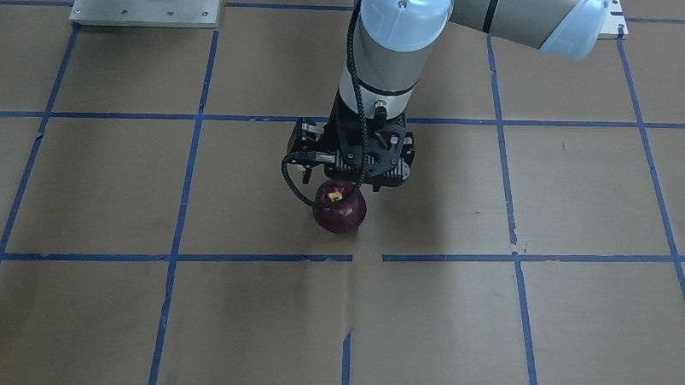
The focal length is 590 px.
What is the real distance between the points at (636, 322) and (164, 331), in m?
0.64
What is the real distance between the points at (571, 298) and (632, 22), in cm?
56.0
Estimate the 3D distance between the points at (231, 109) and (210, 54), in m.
0.13
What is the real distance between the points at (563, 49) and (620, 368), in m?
0.46
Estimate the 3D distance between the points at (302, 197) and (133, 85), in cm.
36.3
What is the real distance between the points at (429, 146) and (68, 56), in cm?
63.0
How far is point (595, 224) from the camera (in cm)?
89.9
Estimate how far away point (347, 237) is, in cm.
86.5
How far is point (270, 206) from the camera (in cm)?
89.0
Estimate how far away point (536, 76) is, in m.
1.04
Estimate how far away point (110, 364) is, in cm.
76.6
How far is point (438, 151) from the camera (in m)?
0.95
